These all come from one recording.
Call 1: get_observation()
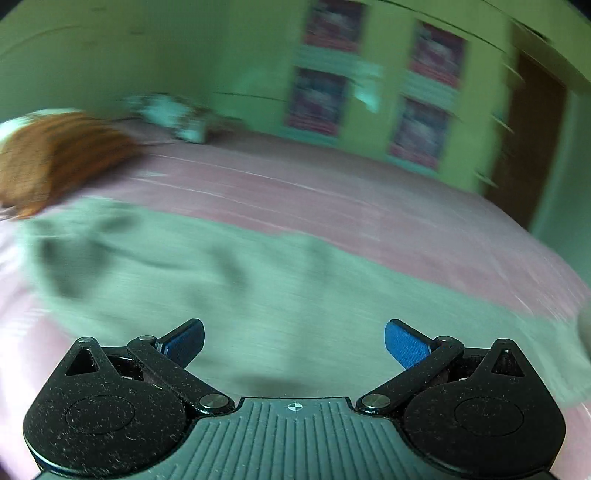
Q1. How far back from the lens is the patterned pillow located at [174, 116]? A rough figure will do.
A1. Close to 814 mm.

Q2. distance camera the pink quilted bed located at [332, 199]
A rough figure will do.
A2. 583 mm or so.

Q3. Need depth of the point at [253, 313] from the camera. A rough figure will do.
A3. Roughly 245 mm.

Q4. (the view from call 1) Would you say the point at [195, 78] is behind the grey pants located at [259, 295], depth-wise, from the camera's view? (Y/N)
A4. Y.

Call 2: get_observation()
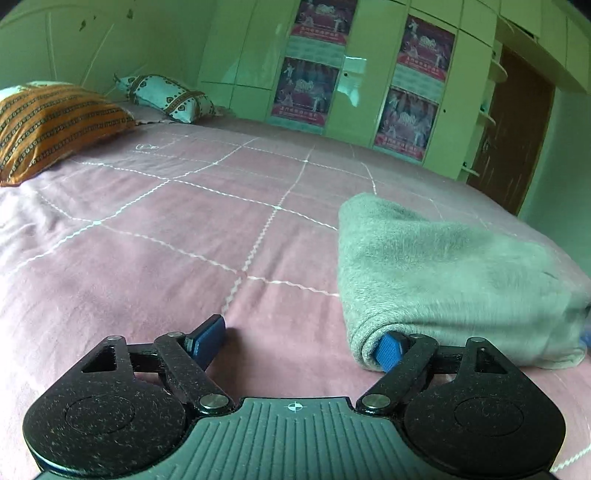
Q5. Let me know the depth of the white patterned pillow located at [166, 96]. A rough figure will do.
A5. The white patterned pillow located at [166, 96] sits about 765 mm away.

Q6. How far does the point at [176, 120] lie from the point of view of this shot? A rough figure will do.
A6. It's 783 mm away.

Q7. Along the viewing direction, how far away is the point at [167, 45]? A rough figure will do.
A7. The depth is 1061 mm.

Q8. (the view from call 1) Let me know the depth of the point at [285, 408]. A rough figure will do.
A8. The point at [285, 408] sits about 60 mm away.

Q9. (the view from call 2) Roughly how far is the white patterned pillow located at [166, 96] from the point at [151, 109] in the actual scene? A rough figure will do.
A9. Around 68 mm, point to point.

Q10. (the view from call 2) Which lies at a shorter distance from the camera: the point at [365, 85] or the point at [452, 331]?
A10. The closer one is the point at [452, 331].

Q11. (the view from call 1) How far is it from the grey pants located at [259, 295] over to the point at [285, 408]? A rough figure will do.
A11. About 208 mm.

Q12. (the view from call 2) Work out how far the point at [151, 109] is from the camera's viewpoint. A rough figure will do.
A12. Estimated at 766 mm.

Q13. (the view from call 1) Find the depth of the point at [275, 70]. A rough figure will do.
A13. I'd say 1597 mm.

